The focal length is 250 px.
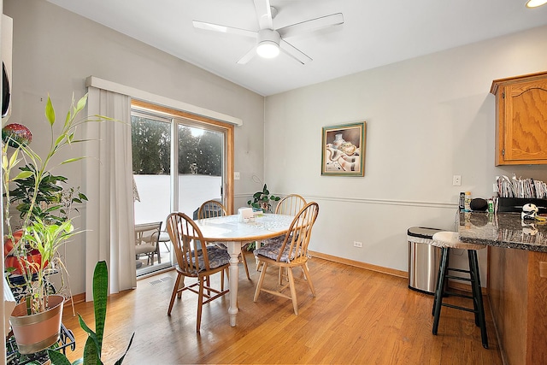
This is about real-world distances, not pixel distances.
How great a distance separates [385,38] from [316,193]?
7.02ft

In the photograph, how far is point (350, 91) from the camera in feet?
11.5

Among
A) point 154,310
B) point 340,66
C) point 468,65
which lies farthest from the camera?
point 340,66

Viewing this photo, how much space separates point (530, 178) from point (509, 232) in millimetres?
1524

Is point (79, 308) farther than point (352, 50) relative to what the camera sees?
No

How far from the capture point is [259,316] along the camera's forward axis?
2.15m

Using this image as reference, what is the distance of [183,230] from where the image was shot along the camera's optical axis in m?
2.08

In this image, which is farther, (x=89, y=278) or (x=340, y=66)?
(x=340, y=66)

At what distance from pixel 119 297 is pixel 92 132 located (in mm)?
1616

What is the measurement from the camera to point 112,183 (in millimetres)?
2506

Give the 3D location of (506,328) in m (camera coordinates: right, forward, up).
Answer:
(1.48, 1.59, -0.93)

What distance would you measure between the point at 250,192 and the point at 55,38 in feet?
9.68

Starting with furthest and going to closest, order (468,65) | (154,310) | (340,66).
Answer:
1. (340,66)
2. (468,65)
3. (154,310)

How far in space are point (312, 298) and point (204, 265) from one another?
3.78ft

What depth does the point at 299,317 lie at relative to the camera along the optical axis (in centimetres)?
214

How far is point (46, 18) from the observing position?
2146 millimetres

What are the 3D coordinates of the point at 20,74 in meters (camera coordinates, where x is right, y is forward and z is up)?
(-2.04, 2.03, 0.87)

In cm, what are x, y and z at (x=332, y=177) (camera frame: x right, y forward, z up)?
(86, 369, 8)

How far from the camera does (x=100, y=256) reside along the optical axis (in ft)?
7.92

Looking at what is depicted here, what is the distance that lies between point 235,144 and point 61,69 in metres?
2.22

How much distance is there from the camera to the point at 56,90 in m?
2.22

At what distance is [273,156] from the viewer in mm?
4402
